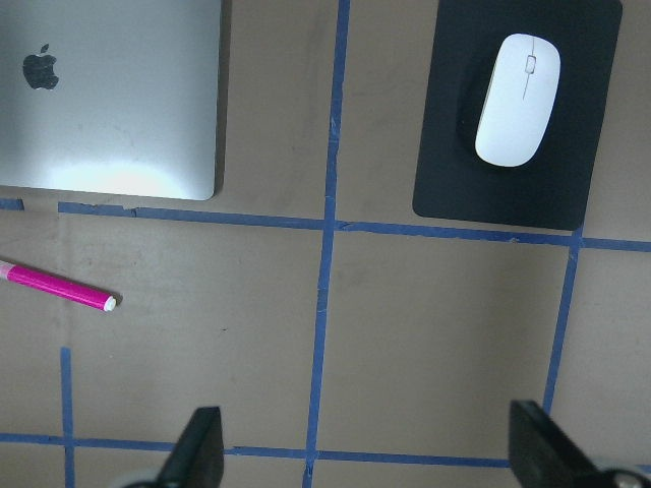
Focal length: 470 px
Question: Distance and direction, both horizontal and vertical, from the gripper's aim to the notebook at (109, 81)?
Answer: 20.3 centimeters left, 17.0 centimeters up.

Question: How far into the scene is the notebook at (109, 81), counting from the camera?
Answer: 41.2 centimeters.

